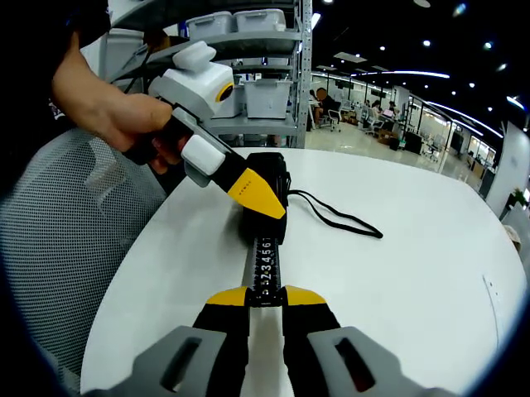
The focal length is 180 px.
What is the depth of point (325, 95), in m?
3.87
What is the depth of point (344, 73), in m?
4.52
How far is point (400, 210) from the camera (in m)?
0.25
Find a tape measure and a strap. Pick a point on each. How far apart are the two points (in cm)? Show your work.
Tape measure: pixel (266, 258), depth ≈ 14.2 cm
Strap: pixel (374, 233), depth ≈ 20.1 cm
Difference in the image plane ≈ 14.4 cm
Depth difference = 20.1 - 14.2 = 5.9 cm
Total distance = √(difference in the image plane² + depth difference²) = √(14.4² + 5.9²) = 15.6 cm
